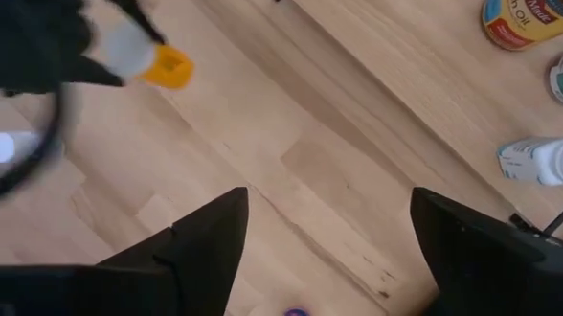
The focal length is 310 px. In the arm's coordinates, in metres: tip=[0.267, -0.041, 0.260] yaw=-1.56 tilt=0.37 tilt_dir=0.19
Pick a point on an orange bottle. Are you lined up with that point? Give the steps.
Orange bottle: at (165, 65)
Going straight down, the gripper lands at: (329, 163)
Error right in the picture: about -0.141 m
Error up in the picture: about 0.089 m
Picture right, in the arm's axes = (cos(yaw), sin(yaw)) = (cos(-1.56), sin(-1.56)) = (0.011, -1.000)
Picture up, in the arm's axes = (-sin(yaw), cos(yaw)) = (1.000, 0.011)
Move = error right * picture right + error up * picture up = -0.141 * (0.011, -1.000) + 0.089 * (1.000, 0.011) = (0.087, 0.142) m
Target = tip + move = (0.267, -0.041) + (0.087, 0.142) = (0.354, 0.101) m
Distance to move = sqrt(0.087^2 + 0.142^2) = 0.167 m
Lined up (within 0.02 m)? 0.167 >= 0.02, so no
